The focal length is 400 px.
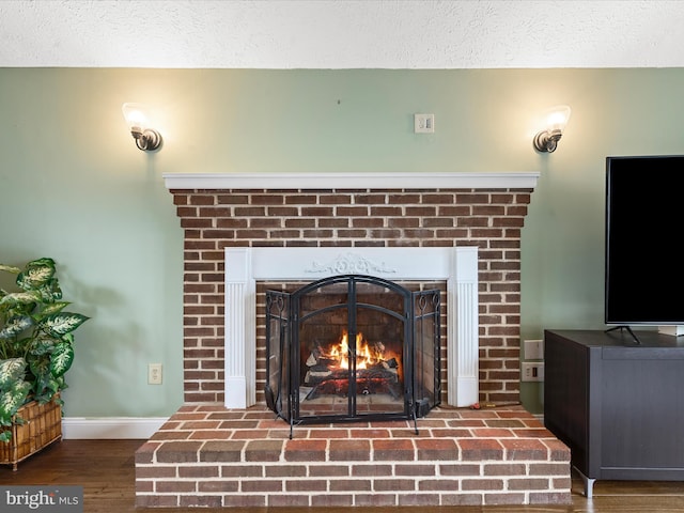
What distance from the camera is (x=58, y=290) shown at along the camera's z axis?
7.25ft

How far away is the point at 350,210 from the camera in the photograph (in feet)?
7.33

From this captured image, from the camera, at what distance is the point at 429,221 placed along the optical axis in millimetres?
2232

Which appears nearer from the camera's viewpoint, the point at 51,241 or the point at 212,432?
the point at 212,432

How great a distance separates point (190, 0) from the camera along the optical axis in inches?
71.2

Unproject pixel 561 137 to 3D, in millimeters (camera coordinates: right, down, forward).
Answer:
(1242, -674, 2234)

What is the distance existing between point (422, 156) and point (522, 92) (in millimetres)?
680

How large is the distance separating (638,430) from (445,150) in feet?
5.40

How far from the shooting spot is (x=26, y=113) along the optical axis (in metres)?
2.28

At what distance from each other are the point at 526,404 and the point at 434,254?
1.04 metres

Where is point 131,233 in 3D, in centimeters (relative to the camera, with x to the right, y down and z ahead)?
(-122, -13, 229)

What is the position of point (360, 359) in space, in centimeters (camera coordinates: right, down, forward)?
(10, 55, 210)

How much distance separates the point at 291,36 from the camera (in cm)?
203

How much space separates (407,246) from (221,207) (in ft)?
3.52

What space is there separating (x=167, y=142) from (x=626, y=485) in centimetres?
294

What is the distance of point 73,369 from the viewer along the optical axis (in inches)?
90.6

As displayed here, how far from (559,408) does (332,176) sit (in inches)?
65.9

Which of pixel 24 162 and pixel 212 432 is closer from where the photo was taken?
pixel 212 432

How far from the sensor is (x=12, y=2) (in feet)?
5.97

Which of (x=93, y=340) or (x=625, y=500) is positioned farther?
(x=93, y=340)

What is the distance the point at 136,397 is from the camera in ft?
7.55
